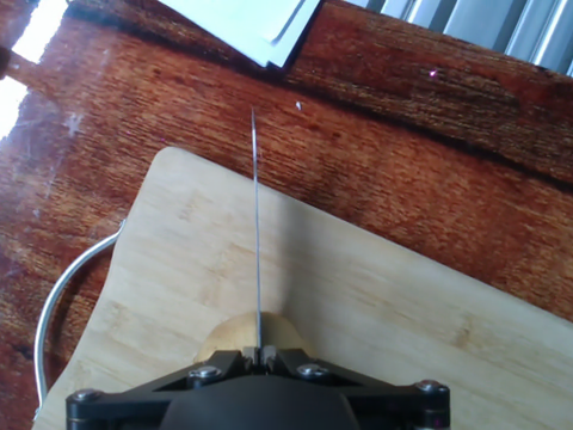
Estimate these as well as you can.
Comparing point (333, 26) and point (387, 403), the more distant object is point (333, 26).
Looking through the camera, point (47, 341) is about 0.334 metres away.
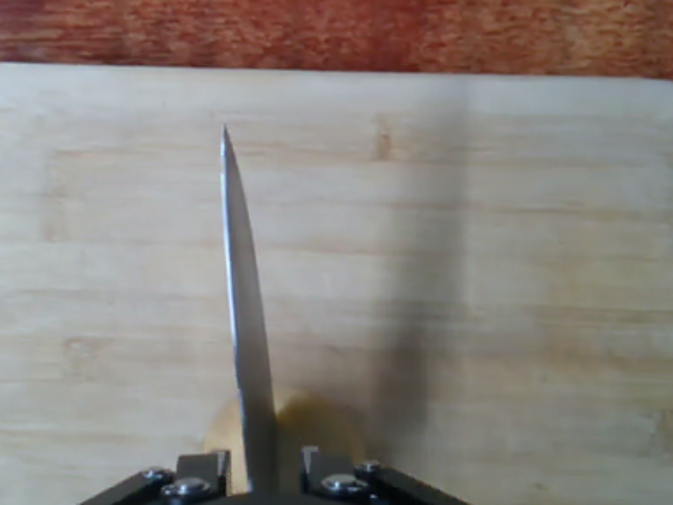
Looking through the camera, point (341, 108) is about 0.342 metres away.
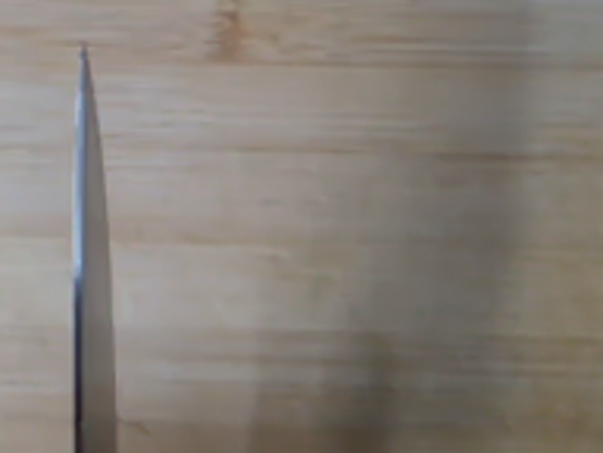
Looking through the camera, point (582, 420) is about 0.320 metres away.
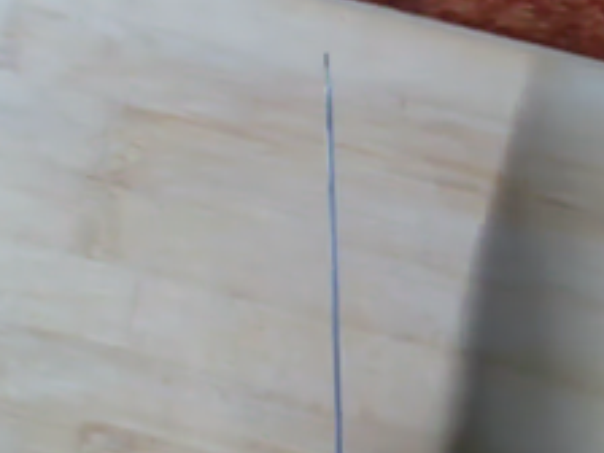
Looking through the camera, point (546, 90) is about 0.294 metres away.
